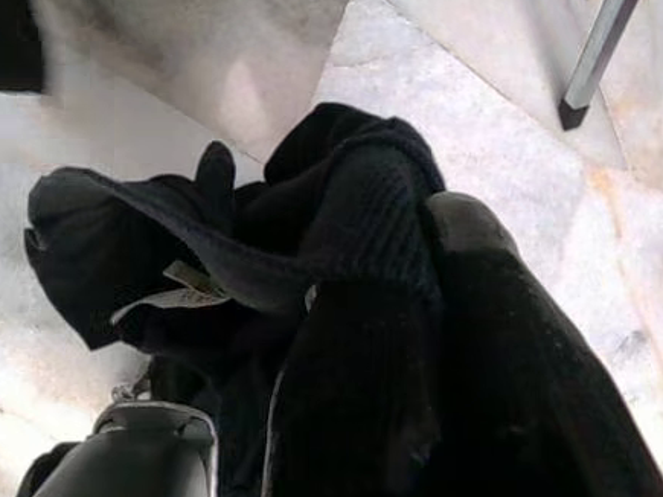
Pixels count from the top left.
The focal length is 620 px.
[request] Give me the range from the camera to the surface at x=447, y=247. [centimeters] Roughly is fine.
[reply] 7 centimeters
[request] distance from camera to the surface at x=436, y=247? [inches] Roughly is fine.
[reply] 3 inches
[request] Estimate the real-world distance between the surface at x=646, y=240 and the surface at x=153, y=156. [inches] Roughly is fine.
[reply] 21 inches
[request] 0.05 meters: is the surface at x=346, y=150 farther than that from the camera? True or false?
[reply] true
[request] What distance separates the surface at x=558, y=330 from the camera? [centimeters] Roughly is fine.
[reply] 6 centimeters
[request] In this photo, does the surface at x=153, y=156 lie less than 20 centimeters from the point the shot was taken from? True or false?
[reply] false
